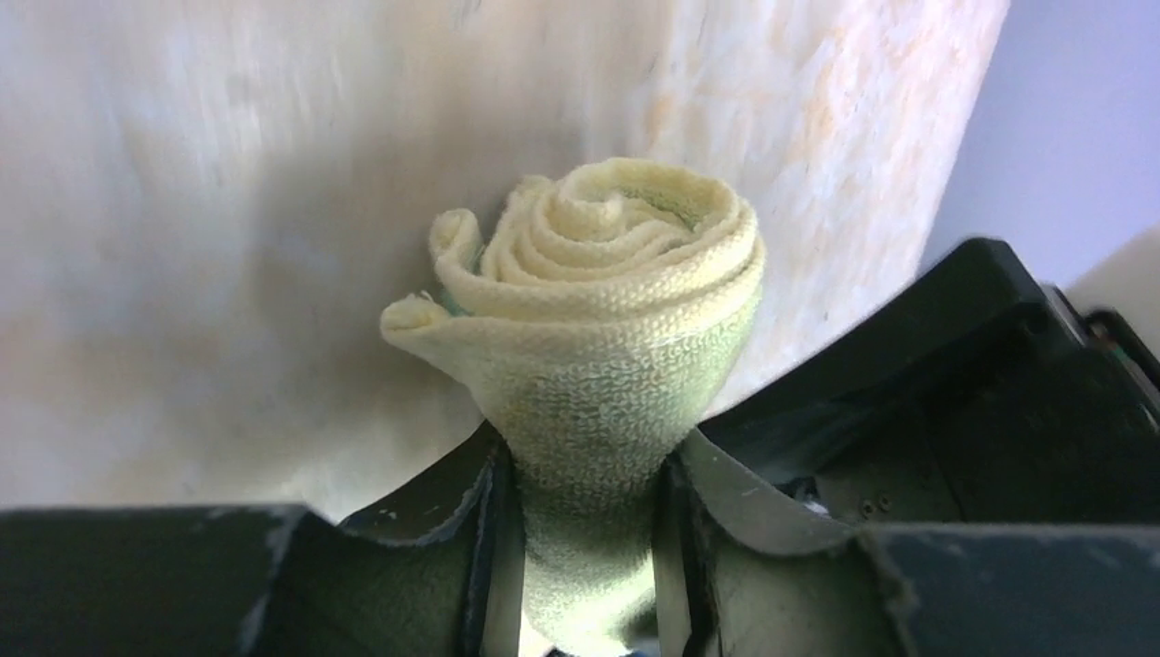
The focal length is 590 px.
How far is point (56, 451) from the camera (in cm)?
8.6
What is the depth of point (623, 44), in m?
0.149
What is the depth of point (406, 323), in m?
0.104
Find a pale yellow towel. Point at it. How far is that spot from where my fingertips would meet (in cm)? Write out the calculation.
Where the fingertips would meet: pixel (589, 405), depth ≈ 14.9 cm
Pale yellow towel: pixel (586, 327), depth ≈ 8.5 cm
Ahead = object depth - fingertip depth = 8.5 - 14.9 = -6.4 cm
Right of the fingertips ≈ -0.1 cm
Down from the fingertips ≈ -1.9 cm
Total distance = √(ahead² + right² + down²) = √((-6.4)² + (-0.1)² + (-1.9)²) = 6.7 cm
